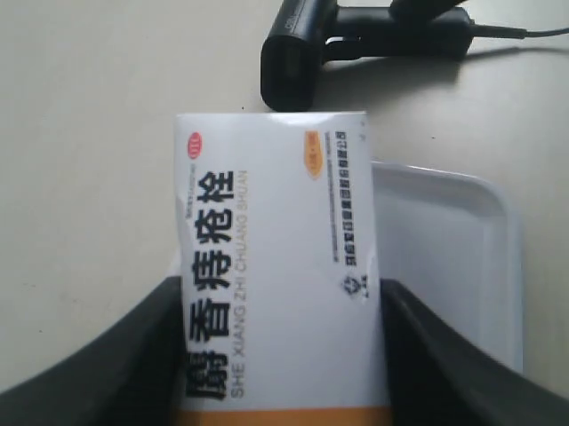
depth separation the surface at 267,238 to the scanner seen at 293,53: 0.20 m
the surface at 36,162 behind the surface at 97,345 (depth): 0.26 m
distance between the scanner seen at 293,53 and the box seen at 276,231: 0.22 m
farther one between the box seen at 276,231 and the surface at 72,404: The box seen at 276,231
the surface at 70,388 distance from viewpoint: 0.07 m
the surface at 70,388 distance from the surface at 478,238: 0.26 m
